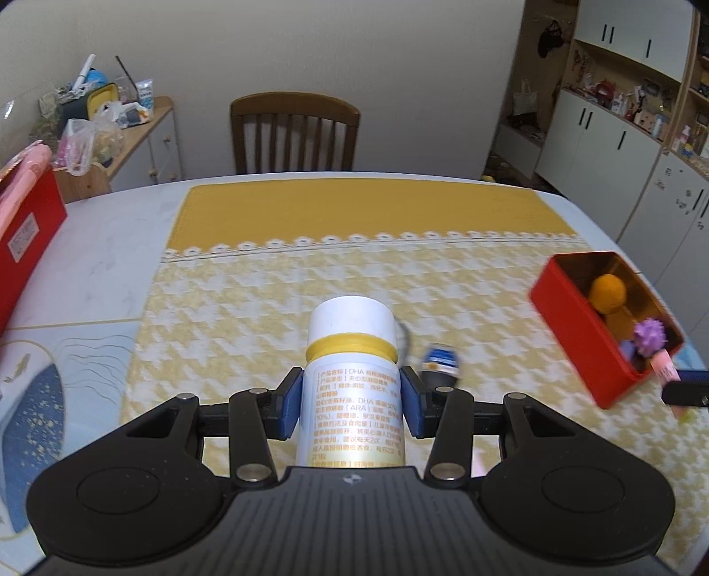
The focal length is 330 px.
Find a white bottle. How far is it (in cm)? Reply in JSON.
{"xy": [350, 405], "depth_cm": 11.2}
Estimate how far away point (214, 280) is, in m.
0.346
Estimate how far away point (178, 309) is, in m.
0.313
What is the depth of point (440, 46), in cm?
93.2
